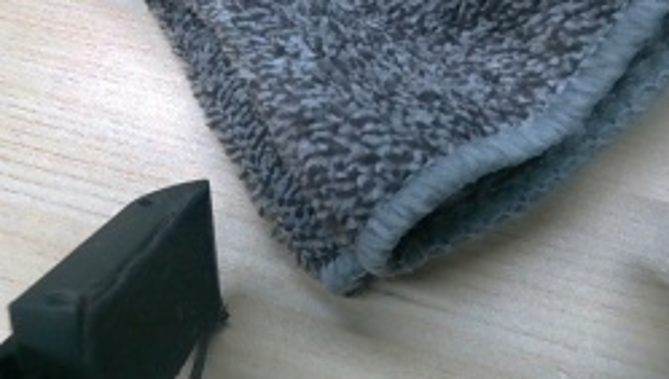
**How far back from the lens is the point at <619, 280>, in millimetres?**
99

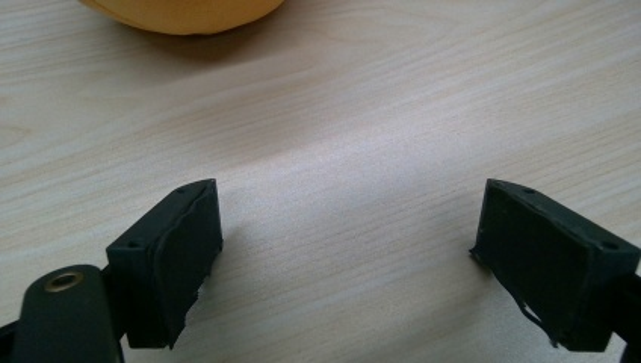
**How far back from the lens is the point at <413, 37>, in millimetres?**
150

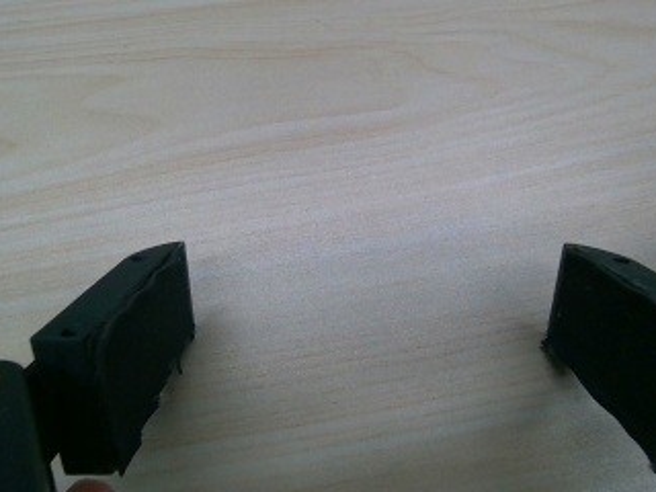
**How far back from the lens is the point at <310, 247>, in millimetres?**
115

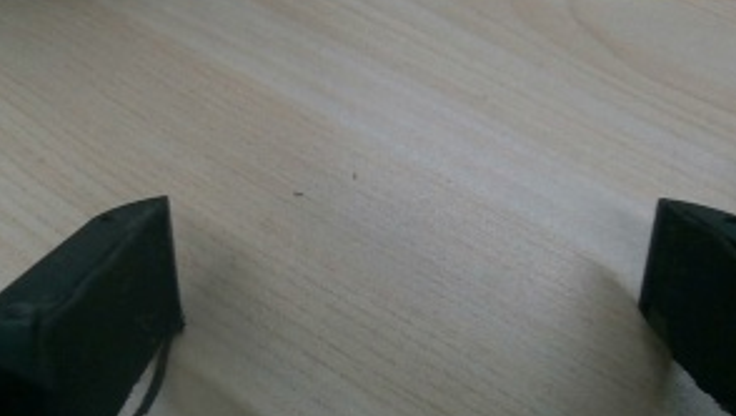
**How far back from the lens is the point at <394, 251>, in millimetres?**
106

